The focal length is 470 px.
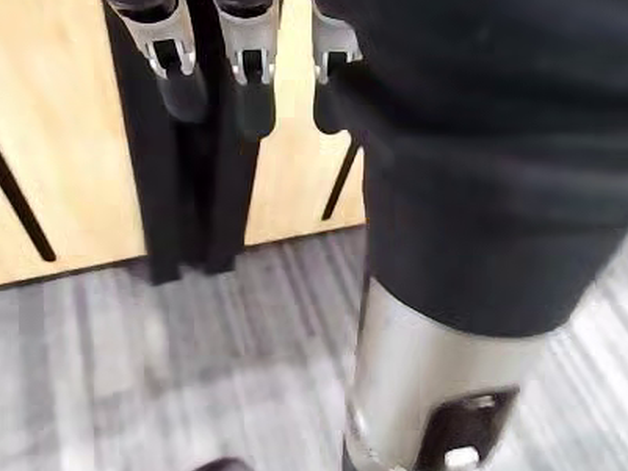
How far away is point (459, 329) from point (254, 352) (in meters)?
0.602

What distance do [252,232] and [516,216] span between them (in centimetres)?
61.6

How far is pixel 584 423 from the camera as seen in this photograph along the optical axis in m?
0.696

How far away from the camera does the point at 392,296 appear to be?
81 mm

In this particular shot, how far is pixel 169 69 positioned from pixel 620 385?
2.762 feet

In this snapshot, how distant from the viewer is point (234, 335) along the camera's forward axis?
25.85 inches

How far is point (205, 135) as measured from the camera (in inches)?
18.07

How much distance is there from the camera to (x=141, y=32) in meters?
0.129

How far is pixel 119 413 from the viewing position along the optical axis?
0.578 metres

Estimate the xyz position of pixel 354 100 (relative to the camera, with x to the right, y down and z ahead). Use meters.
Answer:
(0.006, -0.019, 0.069)

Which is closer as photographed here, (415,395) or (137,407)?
(415,395)

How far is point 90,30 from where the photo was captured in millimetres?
331

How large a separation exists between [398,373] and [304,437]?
57.2 centimetres

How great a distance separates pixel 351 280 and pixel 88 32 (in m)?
0.510

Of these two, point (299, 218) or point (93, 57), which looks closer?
point (93, 57)

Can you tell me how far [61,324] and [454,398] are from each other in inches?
25.48

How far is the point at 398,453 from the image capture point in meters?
0.099

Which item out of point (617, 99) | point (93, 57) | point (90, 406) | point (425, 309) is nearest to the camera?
point (617, 99)

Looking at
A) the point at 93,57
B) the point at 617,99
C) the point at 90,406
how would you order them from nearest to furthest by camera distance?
the point at 617,99, the point at 93,57, the point at 90,406

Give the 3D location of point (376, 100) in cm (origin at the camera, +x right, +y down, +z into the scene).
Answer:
(0.9, -1.9, 6.6)

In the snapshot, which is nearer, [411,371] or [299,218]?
[411,371]

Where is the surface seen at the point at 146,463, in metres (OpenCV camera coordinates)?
(-0.199, 0.272, 0.556)

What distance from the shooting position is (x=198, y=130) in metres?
0.458
